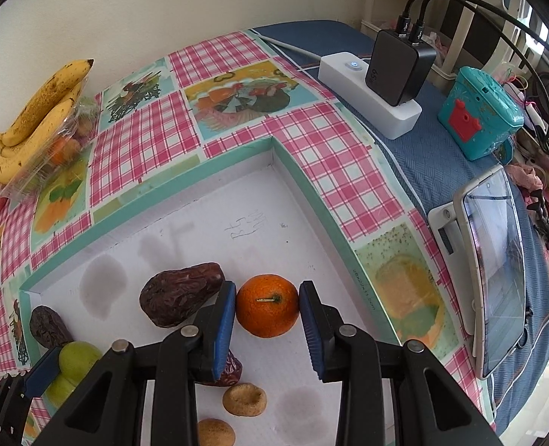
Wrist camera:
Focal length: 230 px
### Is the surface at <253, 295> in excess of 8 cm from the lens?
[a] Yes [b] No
a

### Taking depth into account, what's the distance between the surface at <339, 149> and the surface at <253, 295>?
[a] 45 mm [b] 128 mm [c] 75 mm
b

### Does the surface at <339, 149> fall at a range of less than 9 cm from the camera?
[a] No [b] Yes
a

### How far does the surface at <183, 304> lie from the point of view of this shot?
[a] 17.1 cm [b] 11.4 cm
b

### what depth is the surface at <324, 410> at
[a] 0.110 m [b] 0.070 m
a

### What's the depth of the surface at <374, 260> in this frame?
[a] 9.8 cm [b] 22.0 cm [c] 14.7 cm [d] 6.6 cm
c

